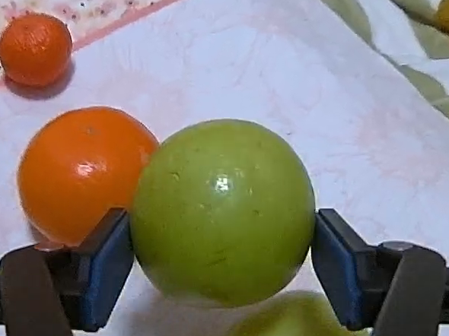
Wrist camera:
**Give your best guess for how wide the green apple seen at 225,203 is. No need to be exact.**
approximately 4 cm

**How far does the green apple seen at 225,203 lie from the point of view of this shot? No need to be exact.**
approximately 12 cm

